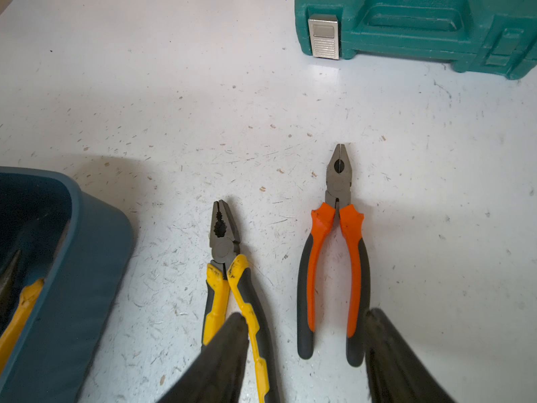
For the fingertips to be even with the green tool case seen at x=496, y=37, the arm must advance 18.0 cm.
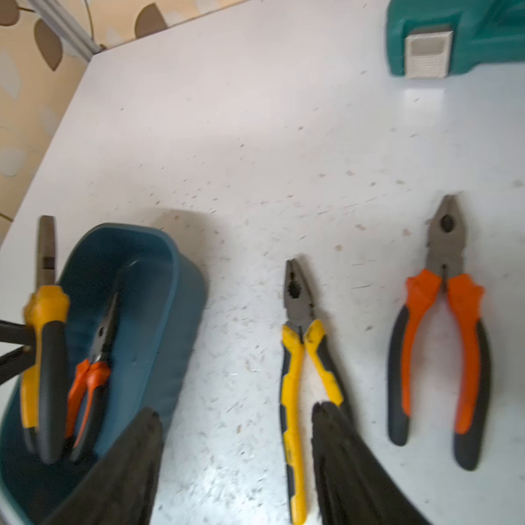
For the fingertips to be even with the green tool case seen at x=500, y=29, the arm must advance 20.4 cm.
